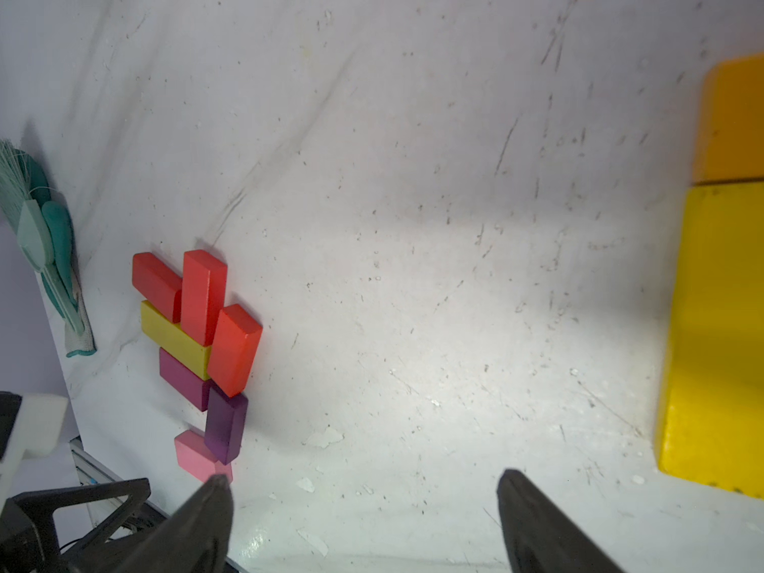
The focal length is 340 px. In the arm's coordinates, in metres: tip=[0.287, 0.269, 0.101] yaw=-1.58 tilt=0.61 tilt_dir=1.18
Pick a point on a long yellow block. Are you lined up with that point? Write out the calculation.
Long yellow block: pixel (744, 336)
Where the gripper would land, going straight down: (461, 371)
Offset right in the picture ≈ 0.085 m
Offset up in the picture ≈ 0.039 m
Picture right, in the arm's axes = (cos(yaw), sin(yaw)) = (cos(-1.58), sin(-1.58)) = (-0.009, -1.000)
Picture up, in the arm's axes = (-sin(yaw), cos(yaw)) = (1.000, -0.009)
Move = offset right * picture right + offset up * picture up = 0.085 * (-0.009, -1.000) + 0.039 * (1.000, -0.009) = (0.038, -0.085) m
Goal = tip + move = (0.287, 0.269) + (0.038, -0.085) = (0.325, 0.184) m
Distance to move = sqrt(0.038^2 + (-0.085)^2) = 0.093 m
Lined up (within 0.02 m)? 0.093 >= 0.02, so no
